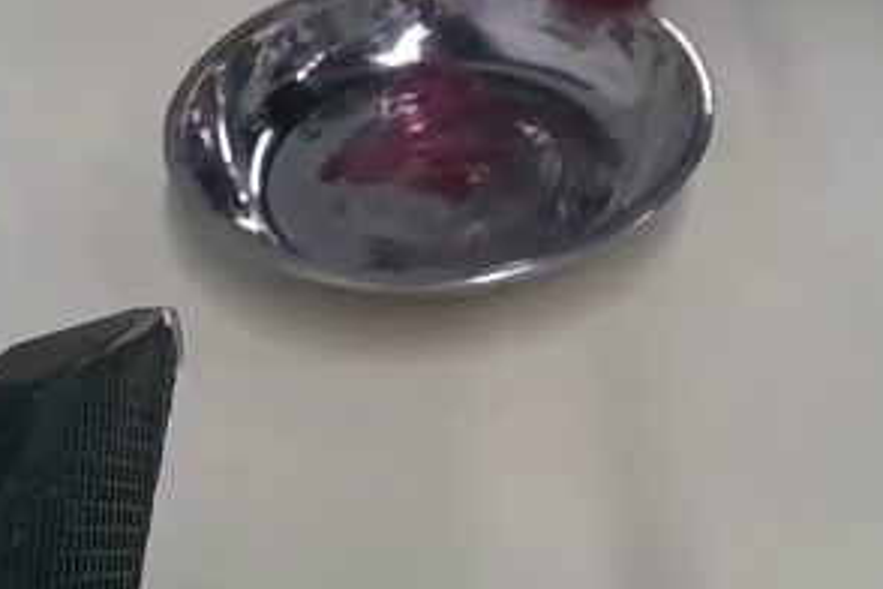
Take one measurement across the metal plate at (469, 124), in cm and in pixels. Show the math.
Physical size: about 13.7 cm
Edge pixels: (166, 159), (710, 98)
Apparent size = sqrt((710 - 166)^2 + (159 - 98)^2) = 547 px
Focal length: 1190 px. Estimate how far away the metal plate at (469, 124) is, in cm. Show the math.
Distance = focal length * physical size / apparent size = 1190 * 13.7 / 547 = 29.8 cm
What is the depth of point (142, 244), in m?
0.305
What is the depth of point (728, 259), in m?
0.290
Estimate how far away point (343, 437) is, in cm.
25.4
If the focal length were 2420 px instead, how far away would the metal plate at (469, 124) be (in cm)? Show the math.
Distance = focal length * physical size / apparent size = 2420 * 13.7 / 547 = 60.6 cm
